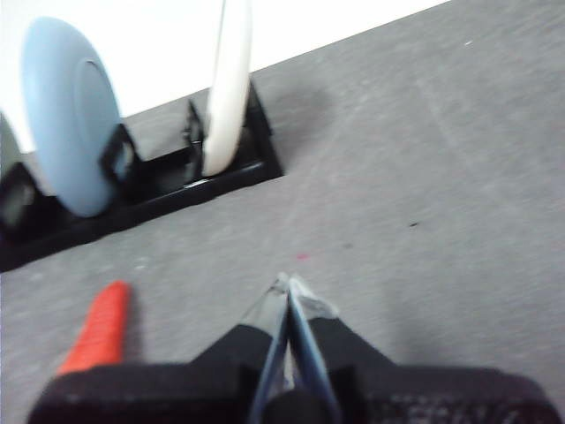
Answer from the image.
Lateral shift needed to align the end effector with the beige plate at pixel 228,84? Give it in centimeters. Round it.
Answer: About 5 centimeters left.
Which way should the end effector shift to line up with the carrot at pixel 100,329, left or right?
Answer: Left, judging by the image.
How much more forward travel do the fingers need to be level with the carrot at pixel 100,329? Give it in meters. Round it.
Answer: 0.13 meters along the approach axis.
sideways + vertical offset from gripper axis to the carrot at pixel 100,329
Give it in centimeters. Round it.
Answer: It's 14 centimeters left and 12 centimeters down.
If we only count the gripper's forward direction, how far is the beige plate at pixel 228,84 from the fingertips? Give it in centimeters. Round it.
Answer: 24 centimeters or so.
